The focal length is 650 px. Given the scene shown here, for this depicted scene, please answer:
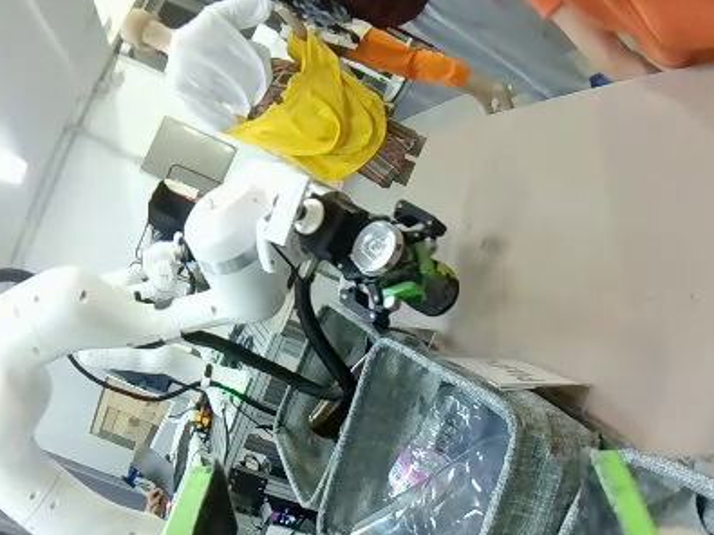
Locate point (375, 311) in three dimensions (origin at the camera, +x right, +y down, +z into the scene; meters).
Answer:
(0.019, 0.048, 0.710)

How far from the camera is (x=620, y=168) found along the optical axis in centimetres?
56.1

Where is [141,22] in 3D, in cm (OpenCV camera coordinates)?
(-81.6, -92.9, 227.9)

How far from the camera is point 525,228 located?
26.88 inches

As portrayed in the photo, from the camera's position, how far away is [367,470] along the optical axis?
65.4 centimetres

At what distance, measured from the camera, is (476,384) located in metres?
0.44

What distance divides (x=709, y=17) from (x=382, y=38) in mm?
2416

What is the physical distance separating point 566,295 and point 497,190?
245mm

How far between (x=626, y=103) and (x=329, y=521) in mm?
515

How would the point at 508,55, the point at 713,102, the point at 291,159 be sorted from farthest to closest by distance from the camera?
1. the point at 291,159
2. the point at 508,55
3. the point at 713,102

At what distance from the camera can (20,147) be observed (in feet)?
13.26

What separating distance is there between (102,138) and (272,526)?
13.182ft

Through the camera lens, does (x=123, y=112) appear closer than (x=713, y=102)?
No

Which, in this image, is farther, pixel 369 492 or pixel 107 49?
pixel 107 49

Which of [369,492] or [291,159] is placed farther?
[291,159]

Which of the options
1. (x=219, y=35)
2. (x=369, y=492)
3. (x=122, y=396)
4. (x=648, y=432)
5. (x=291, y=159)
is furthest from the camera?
(x=122, y=396)

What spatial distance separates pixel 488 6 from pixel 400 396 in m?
1.71

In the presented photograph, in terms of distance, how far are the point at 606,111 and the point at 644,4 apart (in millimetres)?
181

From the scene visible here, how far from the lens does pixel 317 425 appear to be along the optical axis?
916 millimetres

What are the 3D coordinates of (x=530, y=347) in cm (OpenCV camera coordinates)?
(16.0, 7.4, 58.9)

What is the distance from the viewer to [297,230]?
0.70m

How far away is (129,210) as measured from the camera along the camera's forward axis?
5409 mm

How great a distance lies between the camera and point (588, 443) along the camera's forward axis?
0.40 metres
